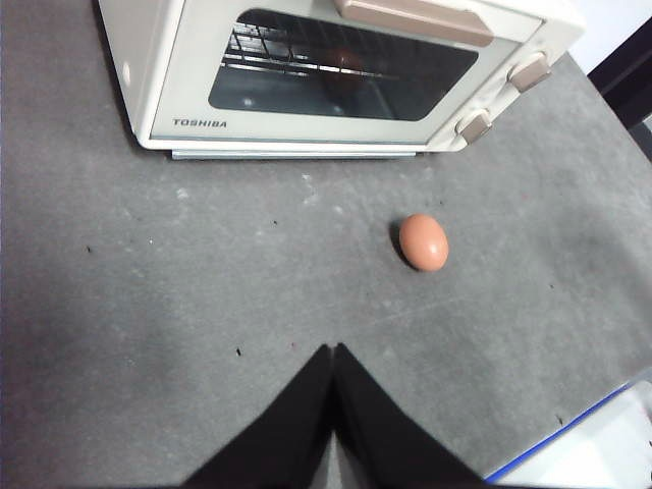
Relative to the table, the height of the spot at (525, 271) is 0.0 inches.
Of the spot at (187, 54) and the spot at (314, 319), the spot at (187, 54) is higher.
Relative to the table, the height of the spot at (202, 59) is 4.6 inches.
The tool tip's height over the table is 8.3 inches.
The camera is 12.5 inches above the table.
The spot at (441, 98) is 4.0 inches above the table.
